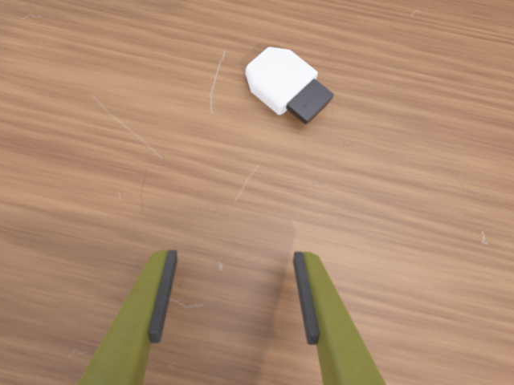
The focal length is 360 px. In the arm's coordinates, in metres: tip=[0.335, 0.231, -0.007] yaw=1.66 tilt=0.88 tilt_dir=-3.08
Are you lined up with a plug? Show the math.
Plug: pixel (287, 84)
Going straight down, the gripper lands at: (234, 259)
Error right in the picture ≈ 0.016 m
Error up in the picture ≈ 0.056 m
Picture right, in the arm's axes = (cos(yaw), sin(yaw)) = (cos(1.66), sin(1.66)) = (-0.089, 0.996)
Picture up, in the arm's axes = (-sin(yaw), cos(yaw)) = (-0.996, -0.089)
Move = error right · picture right + error up · picture up = 0.016 · (-0.089, 0.996) + 0.056 · (-0.996, -0.089) = (-0.057, 0.011) m
Goal = tip + move = (0.335, 0.231) + (-0.057, 0.011) = (0.278, 0.242) m
Distance to move = √((-0.057)² + 0.011²) = 0.058 m
Lined up (within 0.02 m)? 0.058 ≥ 0.02, so no
